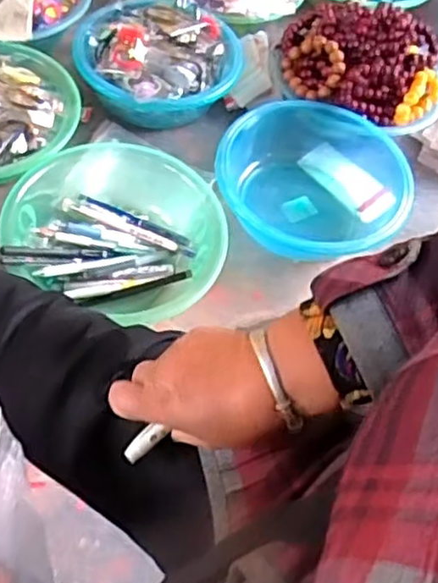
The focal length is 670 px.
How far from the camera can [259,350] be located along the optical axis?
429 mm

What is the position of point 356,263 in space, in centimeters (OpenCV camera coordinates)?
(8.3, -1.9, 42.4)

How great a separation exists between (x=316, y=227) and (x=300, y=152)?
0.119m

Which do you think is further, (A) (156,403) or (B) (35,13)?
(B) (35,13)

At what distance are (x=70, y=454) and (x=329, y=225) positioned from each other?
45.6 cm

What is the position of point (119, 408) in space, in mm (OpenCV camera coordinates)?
(-69, 77, 455)

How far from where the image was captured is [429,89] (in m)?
0.894

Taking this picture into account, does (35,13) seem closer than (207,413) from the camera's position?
No

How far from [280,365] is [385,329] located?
0.065 m

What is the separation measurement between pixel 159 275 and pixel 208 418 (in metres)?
0.333

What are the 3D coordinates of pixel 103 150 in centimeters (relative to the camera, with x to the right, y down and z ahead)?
(-13.8, -16.9, 77.1)

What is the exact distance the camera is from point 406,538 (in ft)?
0.761

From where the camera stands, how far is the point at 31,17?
0.847m

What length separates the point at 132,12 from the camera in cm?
88.4

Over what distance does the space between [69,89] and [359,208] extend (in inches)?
15.93

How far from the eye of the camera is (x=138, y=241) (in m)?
0.754

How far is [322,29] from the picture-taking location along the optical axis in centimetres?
87.1

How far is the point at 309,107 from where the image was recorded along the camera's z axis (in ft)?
2.743

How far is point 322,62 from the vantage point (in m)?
0.857
